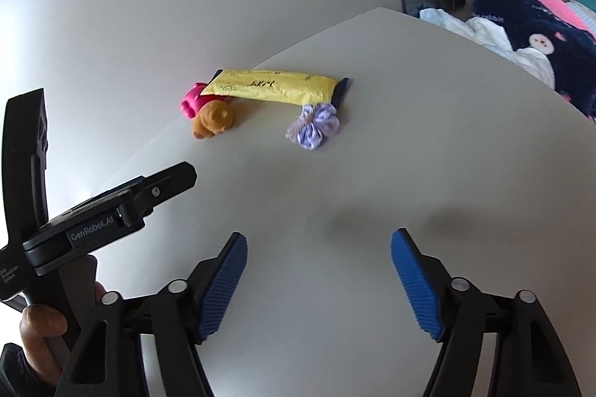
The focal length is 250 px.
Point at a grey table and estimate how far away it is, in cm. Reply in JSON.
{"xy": [399, 161], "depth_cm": 16.8}
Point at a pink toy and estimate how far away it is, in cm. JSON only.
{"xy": [192, 101], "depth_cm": 24.5}
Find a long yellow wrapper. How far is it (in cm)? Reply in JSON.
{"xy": [272, 85], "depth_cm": 21.5}
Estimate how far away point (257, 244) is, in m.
0.17
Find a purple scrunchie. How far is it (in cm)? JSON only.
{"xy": [315, 125], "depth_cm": 19.3}
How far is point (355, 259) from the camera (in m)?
0.14
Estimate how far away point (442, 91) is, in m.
0.19
